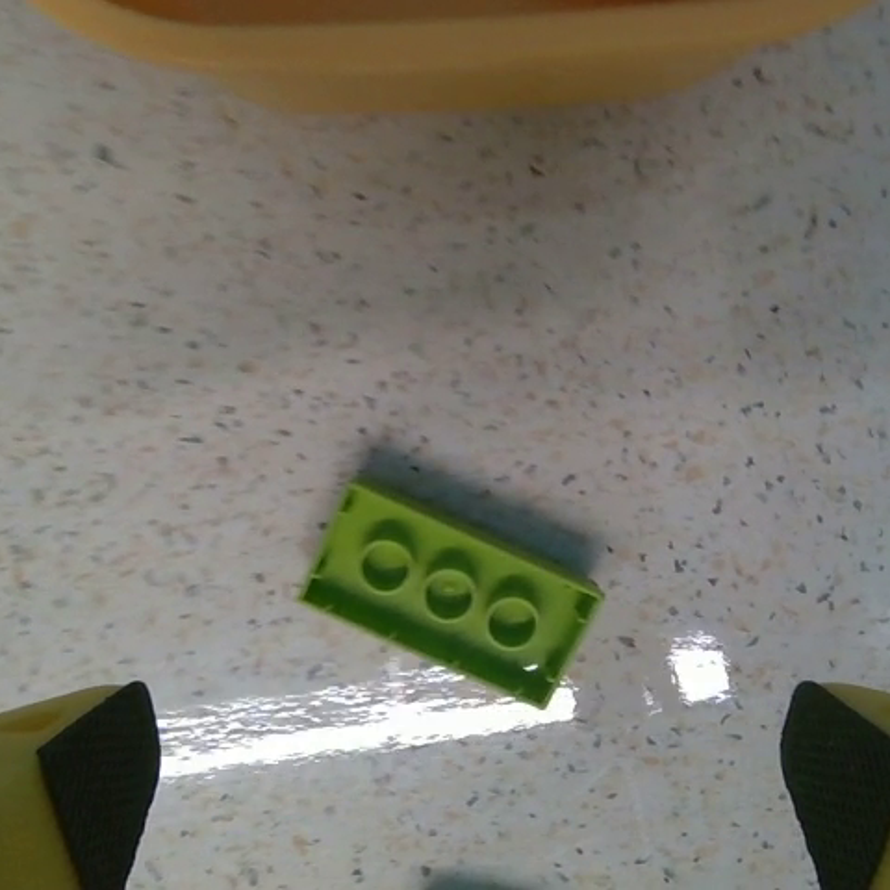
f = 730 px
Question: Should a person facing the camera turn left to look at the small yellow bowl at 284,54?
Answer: no

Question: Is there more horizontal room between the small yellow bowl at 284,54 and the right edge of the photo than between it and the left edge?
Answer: yes

